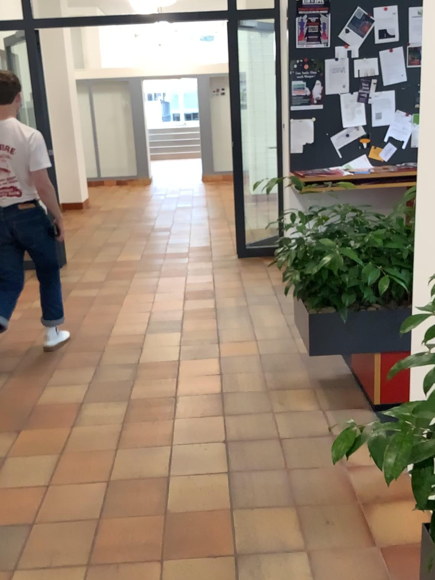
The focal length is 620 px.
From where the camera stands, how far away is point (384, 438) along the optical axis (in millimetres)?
1184

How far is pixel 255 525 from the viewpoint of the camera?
230 centimetres

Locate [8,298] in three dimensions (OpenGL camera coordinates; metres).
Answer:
(-1.35, -0.05, -4.00)

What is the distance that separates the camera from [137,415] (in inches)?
124

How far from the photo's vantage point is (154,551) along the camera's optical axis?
2.20m

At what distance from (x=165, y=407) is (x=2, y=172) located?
1656mm

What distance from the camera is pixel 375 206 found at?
3.22 meters

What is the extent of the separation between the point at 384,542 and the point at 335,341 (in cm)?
101

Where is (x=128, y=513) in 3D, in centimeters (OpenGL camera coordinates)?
(-34, -85, -240)

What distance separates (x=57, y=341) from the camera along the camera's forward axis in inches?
161

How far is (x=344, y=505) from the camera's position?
2.38 meters

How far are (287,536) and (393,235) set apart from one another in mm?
1409

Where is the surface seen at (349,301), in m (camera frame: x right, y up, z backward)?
(0.61, -0.05, -2.84)

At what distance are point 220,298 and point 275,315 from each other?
1.92 feet

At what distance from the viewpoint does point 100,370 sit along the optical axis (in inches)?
146

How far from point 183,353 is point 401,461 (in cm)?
282

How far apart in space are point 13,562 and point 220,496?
2.57 feet

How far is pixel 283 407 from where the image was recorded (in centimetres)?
316
